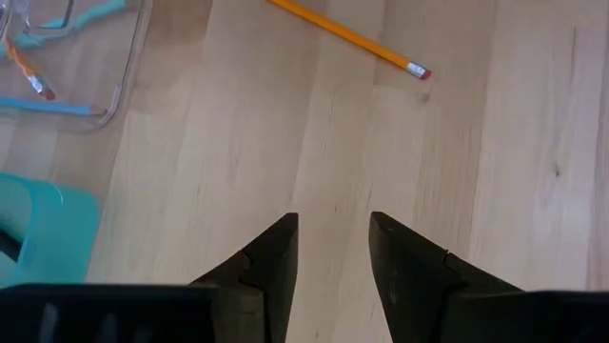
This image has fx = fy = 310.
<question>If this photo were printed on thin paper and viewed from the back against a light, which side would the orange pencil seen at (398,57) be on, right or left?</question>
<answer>Left</answer>
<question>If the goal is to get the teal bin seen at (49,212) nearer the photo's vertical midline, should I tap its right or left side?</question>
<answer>Left</answer>
